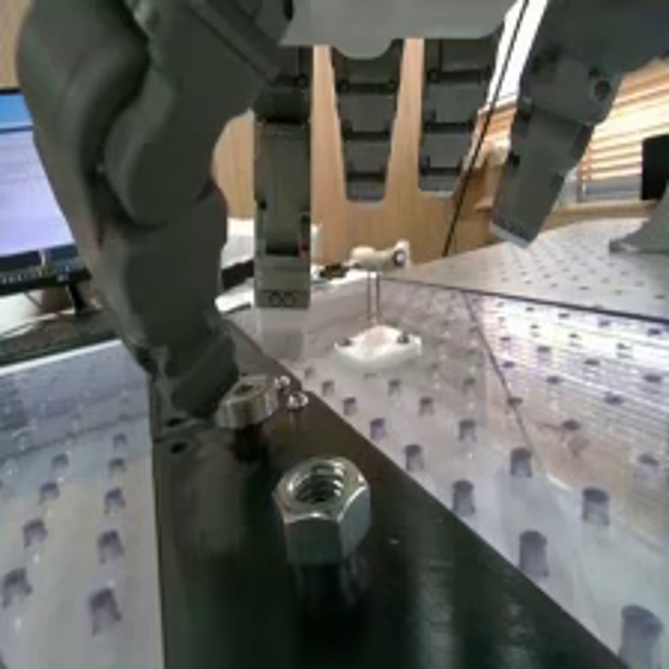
**How wide do my fingers need to spread to hold the large hex nut at pixel 338,518? Report lengths in meters. A rough figure will do.**
0.02 meters

**Along the viewing direction, how far away is the large hex nut at pixel 338,518? Report lengths in meters. A rough figure will do.**
0.08 meters

